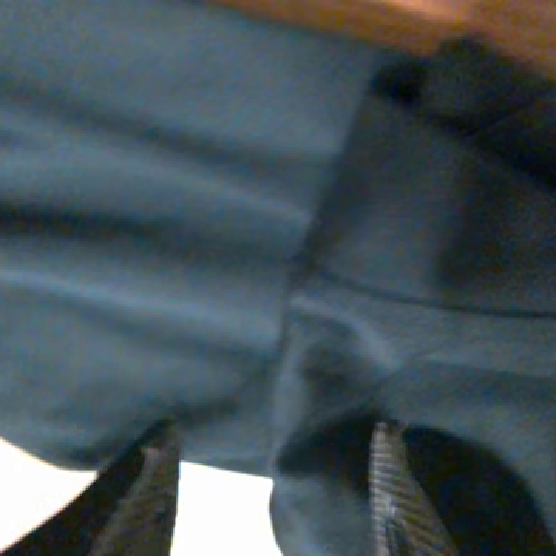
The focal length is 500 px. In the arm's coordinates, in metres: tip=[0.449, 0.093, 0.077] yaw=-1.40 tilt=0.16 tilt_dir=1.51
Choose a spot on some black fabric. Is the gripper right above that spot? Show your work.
Black fabric: pixel (161, 209)
Spot straight below the gripper: (316, 288)
Offset right in the image ~ -0.055 m
Offset up in the image ~ 0.025 m
Image right, in the arm's axes = (cos(yaw), sin(yaw)) = (cos(-1.40), sin(-1.40)) = (0.170, -0.985)
Image up, in the arm's axes = (-sin(yaw), cos(yaw)) = (0.985, 0.170)
Move = offset right * image right + offset up * image up = -0.055 * (0.170, -0.985) + 0.025 * (0.985, 0.170) = (0.015, 0.058) m
New position = tip + move = (0.449, 0.093) + (0.015, 0.058) = (0.464, 0.151) m
Distance to move = sqrt(0.015**2 + 0.058**2) = 0.060 m
Lined up (within 0.02 m)? 0.060 >= 0.02, so no
